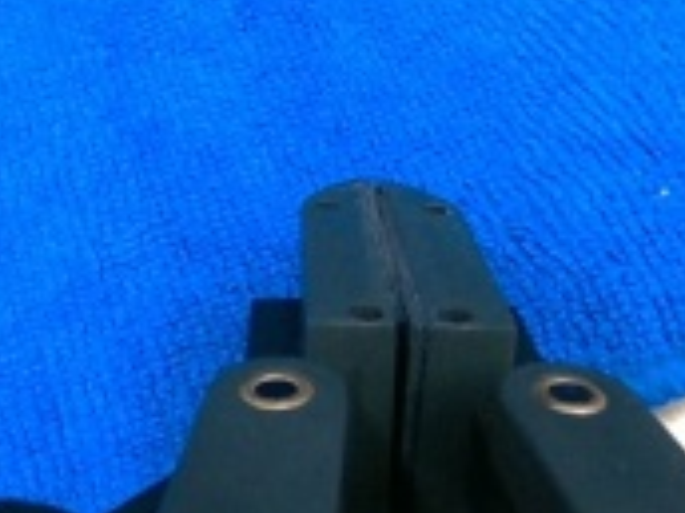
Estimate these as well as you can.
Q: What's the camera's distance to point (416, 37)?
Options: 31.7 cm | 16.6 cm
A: 16.6 cm
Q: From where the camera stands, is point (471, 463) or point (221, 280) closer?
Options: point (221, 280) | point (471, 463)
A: point (471, 463)
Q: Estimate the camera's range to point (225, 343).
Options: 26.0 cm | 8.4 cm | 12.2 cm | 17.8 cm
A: 12.2 cm
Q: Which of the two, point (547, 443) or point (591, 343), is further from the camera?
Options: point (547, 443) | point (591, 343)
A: point (591, 343)
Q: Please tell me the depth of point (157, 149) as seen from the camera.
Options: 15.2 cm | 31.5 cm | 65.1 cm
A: 15.2 cm
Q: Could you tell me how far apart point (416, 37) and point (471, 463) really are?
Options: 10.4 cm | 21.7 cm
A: 10.4 cm
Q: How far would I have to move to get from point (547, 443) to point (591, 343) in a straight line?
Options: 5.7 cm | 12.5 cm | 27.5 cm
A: 5.7 cm
